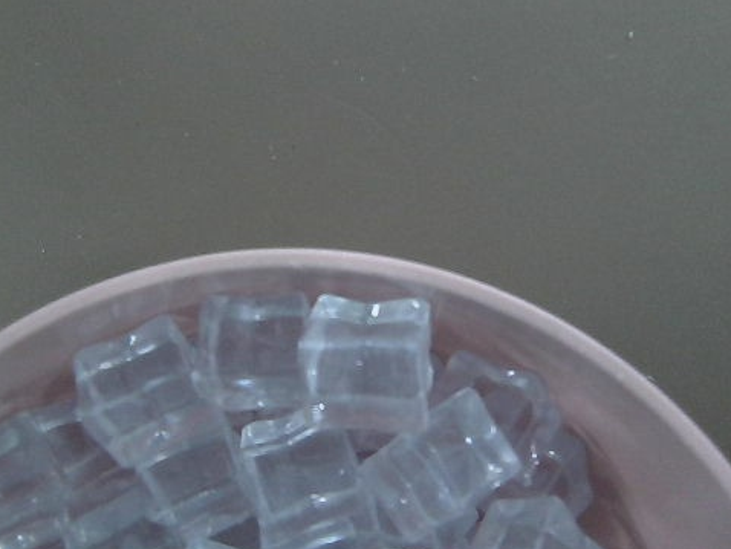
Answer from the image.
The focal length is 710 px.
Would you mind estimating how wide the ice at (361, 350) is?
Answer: roughly 26 millimetres
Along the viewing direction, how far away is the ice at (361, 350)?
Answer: Roughly 141 millimetres.
